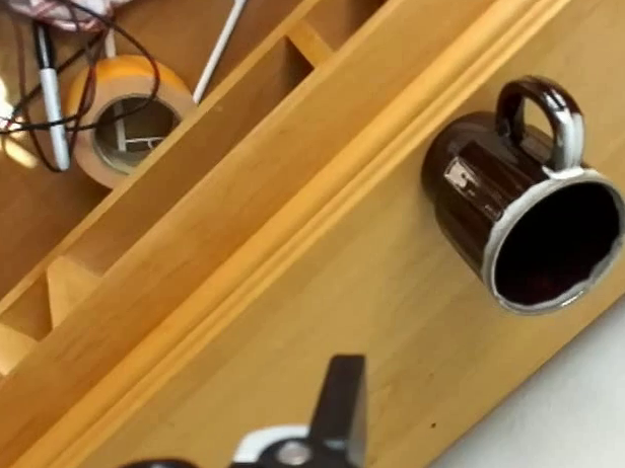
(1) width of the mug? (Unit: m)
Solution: around 0.070 m
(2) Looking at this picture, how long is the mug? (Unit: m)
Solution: around 0.104 m
